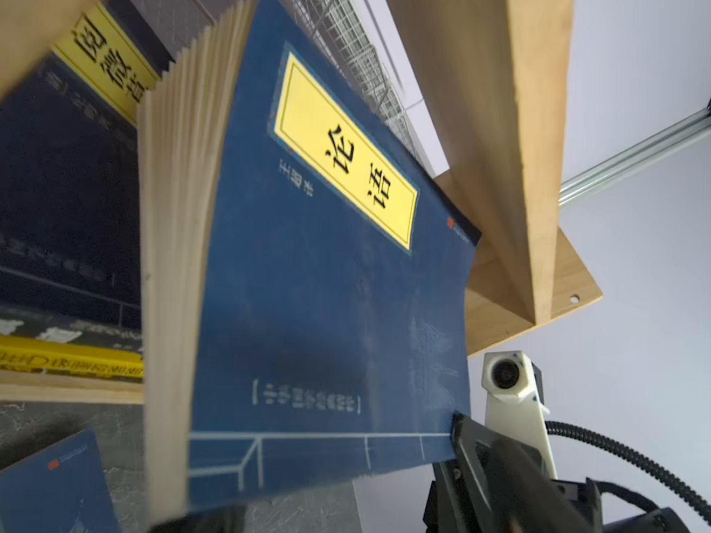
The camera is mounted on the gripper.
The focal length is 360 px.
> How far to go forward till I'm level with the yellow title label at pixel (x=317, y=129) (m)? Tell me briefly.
I'd say 0.062 m.
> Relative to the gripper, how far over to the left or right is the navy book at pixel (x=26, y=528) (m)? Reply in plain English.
For the navy book at pixel (x=26, y=528): 0.248 m to the left.
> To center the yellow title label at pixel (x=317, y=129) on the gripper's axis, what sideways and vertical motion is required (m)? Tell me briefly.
Move 0.013 m to the left and 0.070 m up.
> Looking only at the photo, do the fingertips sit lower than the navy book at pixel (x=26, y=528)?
No.
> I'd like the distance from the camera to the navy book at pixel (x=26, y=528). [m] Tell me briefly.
Its depth is about 0.272 m.
